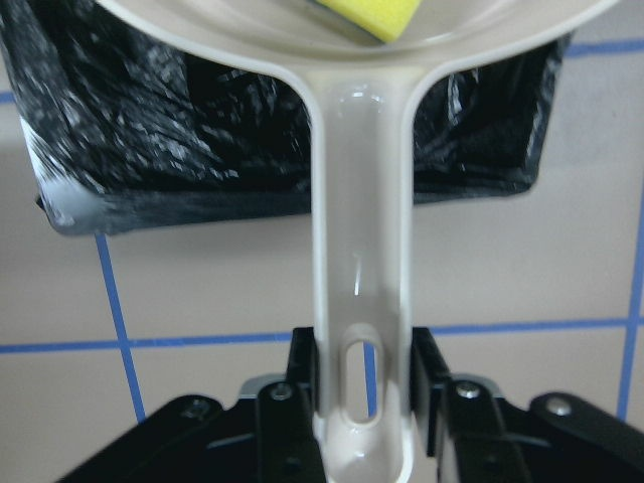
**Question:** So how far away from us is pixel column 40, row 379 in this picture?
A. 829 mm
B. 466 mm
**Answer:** B

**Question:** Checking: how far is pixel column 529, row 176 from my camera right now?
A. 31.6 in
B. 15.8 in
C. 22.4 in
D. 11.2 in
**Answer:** D

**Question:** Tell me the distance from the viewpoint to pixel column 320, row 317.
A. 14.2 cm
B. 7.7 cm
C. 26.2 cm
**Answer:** A

